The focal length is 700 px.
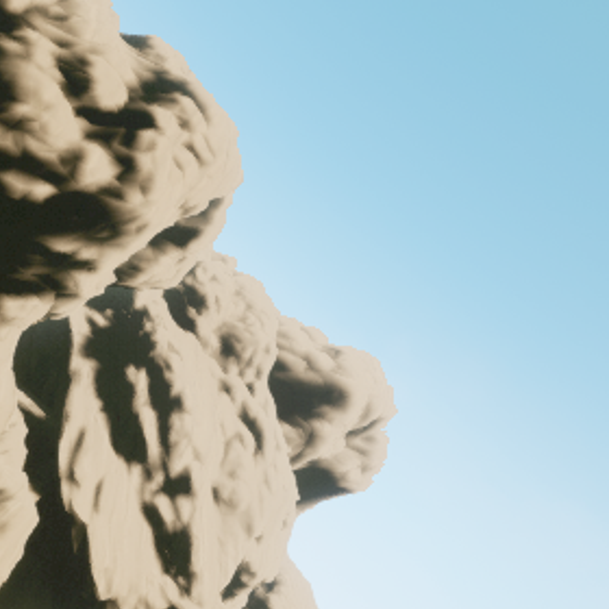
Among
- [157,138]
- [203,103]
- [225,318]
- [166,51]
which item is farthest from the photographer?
[225,318]

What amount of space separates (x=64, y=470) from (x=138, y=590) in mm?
8432

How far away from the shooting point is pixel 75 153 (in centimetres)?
2824

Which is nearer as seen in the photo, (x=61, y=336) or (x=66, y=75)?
(x=66, y=75)

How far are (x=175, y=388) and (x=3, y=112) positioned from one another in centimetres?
2826

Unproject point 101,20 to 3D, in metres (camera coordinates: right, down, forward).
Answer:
(-10.54, -14.68, 34.27)

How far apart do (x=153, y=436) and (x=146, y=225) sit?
2121 centimetres

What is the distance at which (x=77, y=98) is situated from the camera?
95.8 ft

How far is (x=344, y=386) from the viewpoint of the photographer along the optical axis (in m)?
78.7

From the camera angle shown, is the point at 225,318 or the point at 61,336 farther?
the point at 225,318

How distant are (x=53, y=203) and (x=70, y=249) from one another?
2334 millimetres

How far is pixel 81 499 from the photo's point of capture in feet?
132

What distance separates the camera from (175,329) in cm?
5604

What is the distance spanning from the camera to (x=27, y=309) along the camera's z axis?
95.0ft

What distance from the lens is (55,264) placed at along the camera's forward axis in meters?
29.5

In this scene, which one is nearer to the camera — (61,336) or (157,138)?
(157,138)

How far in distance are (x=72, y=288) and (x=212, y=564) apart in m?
24.8

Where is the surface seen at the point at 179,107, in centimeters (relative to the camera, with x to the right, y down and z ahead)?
(-619, -956, 3304)

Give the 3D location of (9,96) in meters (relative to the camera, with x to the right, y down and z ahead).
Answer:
(-12.13, -8.61, 26.65)

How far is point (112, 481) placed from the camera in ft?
141

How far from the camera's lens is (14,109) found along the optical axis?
2638cm

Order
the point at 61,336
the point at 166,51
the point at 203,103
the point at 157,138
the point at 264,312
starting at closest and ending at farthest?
the point at 157,138 → the point at 203,103 → the point at 166,51 → the point at 61,336 → the point at 264,312

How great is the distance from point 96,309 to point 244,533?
20163 millimetres
